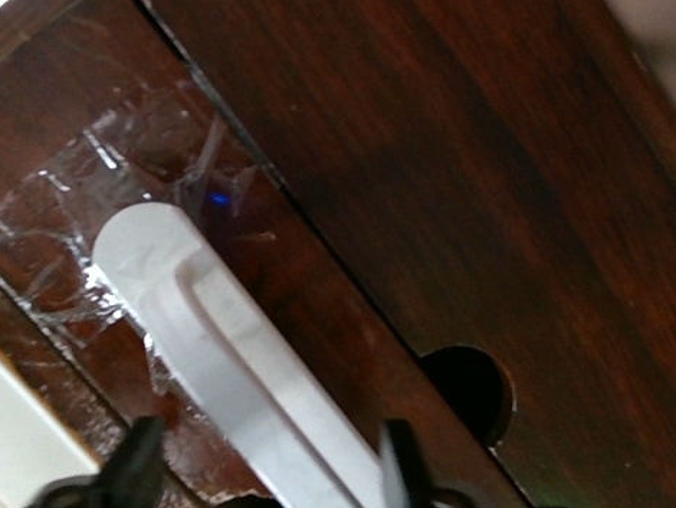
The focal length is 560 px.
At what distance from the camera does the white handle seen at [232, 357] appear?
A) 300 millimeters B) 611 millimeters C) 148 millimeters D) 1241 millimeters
C
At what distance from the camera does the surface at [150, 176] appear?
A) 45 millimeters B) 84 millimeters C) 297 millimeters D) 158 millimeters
D
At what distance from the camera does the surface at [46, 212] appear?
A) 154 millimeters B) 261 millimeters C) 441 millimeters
A
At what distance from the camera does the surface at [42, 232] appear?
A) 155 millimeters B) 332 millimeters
A
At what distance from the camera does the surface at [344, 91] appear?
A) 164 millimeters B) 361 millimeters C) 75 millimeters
A
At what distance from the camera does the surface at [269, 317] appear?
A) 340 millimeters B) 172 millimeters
B
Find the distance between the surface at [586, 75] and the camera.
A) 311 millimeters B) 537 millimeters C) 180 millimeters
C
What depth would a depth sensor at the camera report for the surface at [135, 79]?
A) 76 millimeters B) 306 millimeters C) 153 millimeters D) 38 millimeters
C
